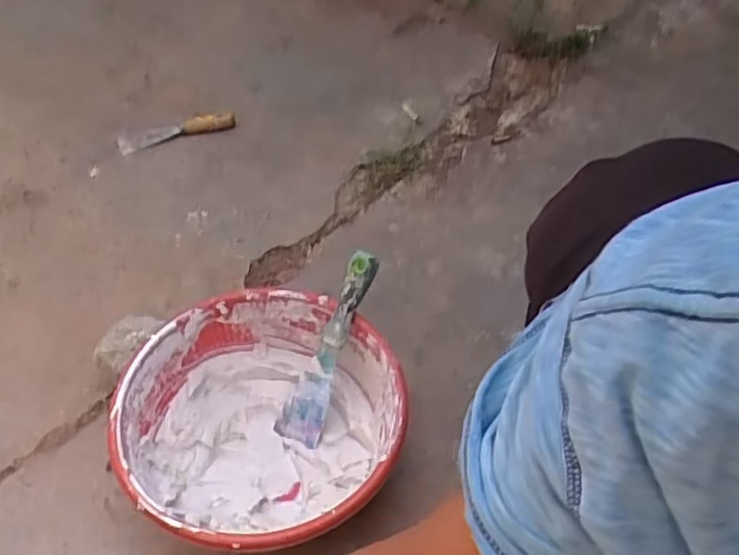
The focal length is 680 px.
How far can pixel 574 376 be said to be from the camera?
254mm

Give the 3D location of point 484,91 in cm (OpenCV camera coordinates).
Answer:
(19.1, -30.9, 112.6)

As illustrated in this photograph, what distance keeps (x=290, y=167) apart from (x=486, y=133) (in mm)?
321

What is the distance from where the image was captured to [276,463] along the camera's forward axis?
668mm

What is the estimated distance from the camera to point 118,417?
23.56 inches

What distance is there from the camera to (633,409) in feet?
0.769

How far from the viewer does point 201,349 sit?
70.6cm

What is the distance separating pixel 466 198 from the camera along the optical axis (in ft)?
3.074

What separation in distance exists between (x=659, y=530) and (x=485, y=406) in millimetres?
97

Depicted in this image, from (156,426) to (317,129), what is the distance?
1.726ft

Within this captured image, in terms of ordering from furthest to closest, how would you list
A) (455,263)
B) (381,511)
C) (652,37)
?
(652,37) → (455,263) → (381,511)

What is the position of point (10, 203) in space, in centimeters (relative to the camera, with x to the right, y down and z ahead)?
(-49.5, -10.2, 93.4)

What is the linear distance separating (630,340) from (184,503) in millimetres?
500

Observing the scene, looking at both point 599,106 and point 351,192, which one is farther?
point 599,106

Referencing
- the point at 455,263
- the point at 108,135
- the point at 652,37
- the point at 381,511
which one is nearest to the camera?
the point at 381,511

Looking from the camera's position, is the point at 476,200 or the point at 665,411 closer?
the point at 665,411

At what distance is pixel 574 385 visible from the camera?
0.253 m

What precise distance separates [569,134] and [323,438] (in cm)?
64.6

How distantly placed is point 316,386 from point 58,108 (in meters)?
0.652

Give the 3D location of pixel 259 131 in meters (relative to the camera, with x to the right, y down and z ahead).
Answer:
(-0.165, -0.219, 1.016)

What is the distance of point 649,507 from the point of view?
250 millimetres

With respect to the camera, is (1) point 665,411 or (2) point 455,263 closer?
(1) point 665,411

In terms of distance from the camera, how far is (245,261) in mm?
861
